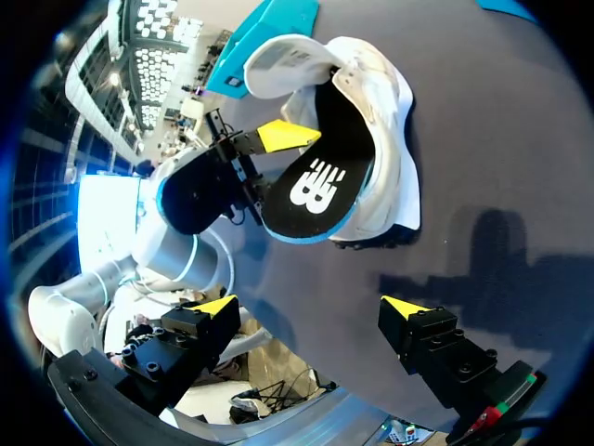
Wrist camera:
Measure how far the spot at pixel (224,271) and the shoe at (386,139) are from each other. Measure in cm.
Approx. 56.7 centimeters
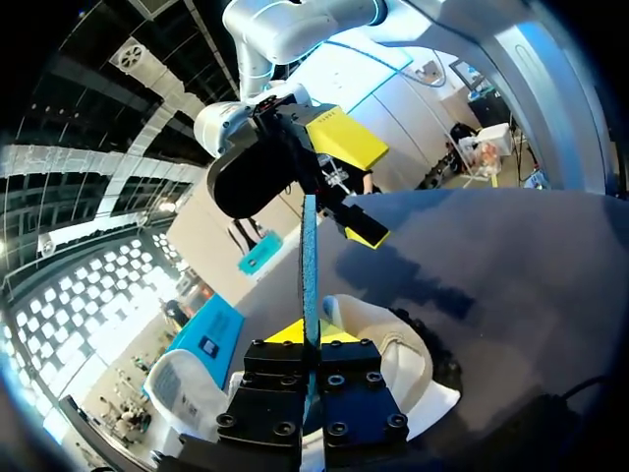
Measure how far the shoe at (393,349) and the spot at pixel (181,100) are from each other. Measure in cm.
Approx. 516.0 centimeters
